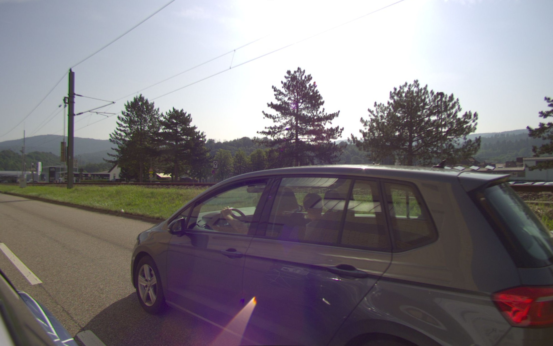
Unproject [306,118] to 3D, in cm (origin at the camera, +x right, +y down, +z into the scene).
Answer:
(347, -521, 2884)

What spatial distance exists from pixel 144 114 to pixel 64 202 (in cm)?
3947

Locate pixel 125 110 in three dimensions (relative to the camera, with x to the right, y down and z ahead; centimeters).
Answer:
(-2755, -1120, 5405)

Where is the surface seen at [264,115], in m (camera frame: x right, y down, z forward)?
(-0.81, -6.01, 31.42)

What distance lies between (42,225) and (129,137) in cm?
4673

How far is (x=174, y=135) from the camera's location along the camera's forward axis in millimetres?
43999

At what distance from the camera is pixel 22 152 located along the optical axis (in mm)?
32686

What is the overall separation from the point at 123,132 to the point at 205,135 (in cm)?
1930

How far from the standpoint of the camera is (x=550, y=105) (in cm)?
1854

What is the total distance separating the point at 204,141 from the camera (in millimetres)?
45111

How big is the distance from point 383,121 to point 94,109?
78.8 feet

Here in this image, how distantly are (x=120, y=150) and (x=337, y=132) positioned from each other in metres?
37.9

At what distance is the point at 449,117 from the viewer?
880 inches

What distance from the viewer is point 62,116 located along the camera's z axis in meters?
23.6

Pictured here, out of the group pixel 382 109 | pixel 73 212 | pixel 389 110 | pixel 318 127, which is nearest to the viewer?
pixel 73 212

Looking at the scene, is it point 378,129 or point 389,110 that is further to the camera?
point 389,110

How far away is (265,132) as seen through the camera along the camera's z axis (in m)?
29.5

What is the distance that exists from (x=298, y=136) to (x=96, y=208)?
20.8 metres

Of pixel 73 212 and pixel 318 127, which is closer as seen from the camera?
pixel 73 212

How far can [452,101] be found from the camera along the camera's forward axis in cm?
2141

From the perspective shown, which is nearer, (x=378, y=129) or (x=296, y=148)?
(x=378, y=129)

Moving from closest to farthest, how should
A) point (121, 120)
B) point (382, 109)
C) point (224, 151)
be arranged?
point (382, 109), point (121, 120), point (224, 151)

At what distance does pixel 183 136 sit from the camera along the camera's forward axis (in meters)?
44.1
